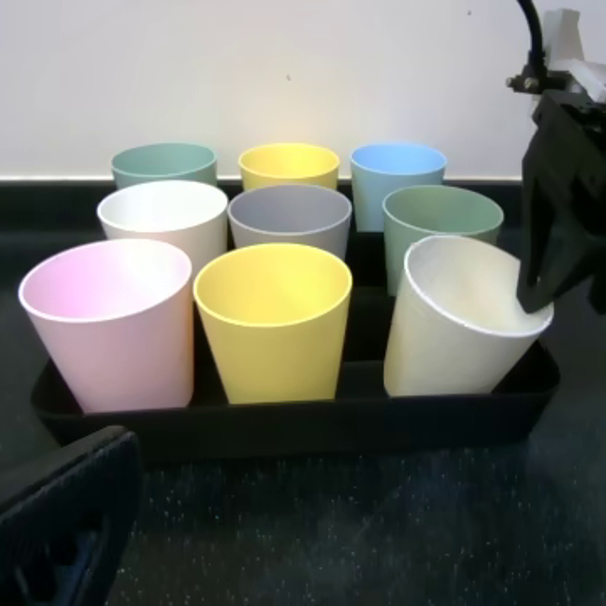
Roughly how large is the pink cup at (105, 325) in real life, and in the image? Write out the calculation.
Physical size ≈ 8.6 cm
Edge pixels: (105, 241), (105, 411)
Apparent size = 411 − 241 = 170 px
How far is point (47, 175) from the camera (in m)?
0.468
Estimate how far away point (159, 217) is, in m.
0.345
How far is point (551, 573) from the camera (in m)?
0.234
